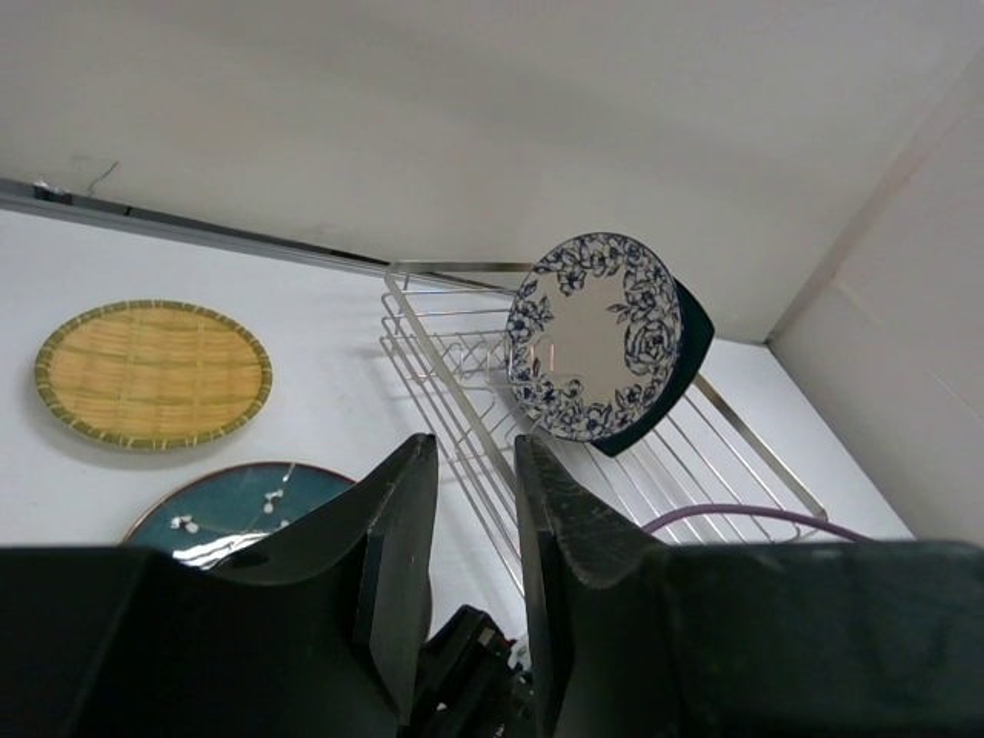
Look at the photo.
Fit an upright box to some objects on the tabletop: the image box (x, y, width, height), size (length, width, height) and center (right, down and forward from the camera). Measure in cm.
- woven bamboo tray: [34, 300, 238, 150], [17.4, 16.6, 1.6], [-29.2, 0.4, 52.9] cm

